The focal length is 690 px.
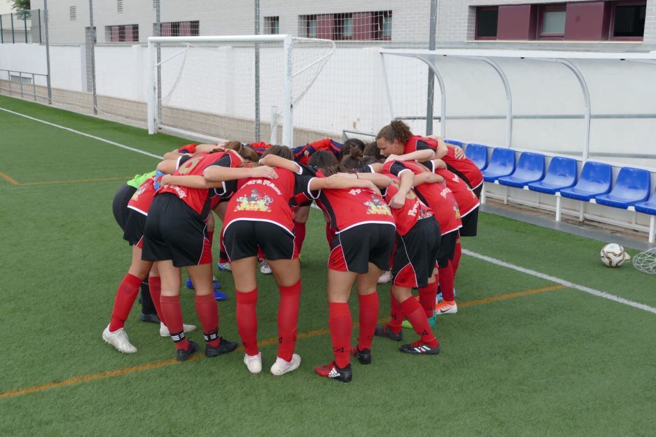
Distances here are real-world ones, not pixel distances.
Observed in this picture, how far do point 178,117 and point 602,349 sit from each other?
565 inches

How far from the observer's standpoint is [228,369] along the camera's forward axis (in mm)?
4723

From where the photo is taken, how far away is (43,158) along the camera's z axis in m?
13.9

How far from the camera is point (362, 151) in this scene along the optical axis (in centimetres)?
592

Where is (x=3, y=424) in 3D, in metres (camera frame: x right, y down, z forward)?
(-1.87, 1.19, 3.96)

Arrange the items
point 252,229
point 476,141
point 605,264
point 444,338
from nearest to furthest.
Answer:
point 252,229
point 444,338
point 605,264
point 476,141

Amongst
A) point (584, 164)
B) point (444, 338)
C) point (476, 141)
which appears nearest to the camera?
point (444, 338)

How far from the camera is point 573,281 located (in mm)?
6715

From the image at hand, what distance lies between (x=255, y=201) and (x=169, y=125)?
14.5m

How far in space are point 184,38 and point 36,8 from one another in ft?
95.0

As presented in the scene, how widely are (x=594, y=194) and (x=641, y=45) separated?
13.8 feet

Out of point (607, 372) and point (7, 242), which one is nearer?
point (607, 372)

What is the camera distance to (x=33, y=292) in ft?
20.2

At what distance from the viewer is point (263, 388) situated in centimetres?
445

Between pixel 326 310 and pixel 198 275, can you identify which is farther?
pixel 326 310

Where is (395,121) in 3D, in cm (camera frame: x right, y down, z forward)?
(56, -80, 569)

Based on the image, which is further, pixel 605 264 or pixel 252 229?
pixel 605 264

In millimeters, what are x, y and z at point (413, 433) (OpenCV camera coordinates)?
(489, 1226, 3920)

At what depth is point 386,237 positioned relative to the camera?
14.5ft

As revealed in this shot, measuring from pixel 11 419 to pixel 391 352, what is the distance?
2.55 metres

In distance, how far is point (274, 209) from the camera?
14.3ft

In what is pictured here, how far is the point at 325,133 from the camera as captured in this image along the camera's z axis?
14820 mm

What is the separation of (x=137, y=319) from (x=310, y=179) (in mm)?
2106
